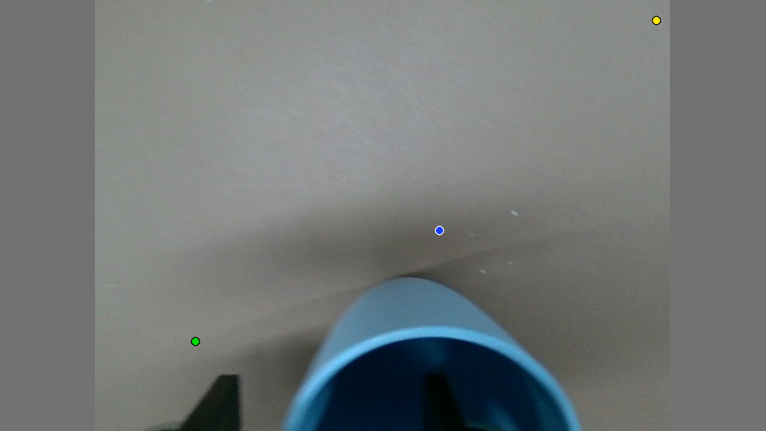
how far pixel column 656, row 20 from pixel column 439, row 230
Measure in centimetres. 13.5
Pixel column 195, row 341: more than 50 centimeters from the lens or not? No
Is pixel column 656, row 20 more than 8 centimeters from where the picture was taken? Yes
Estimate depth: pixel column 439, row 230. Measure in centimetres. 21.1
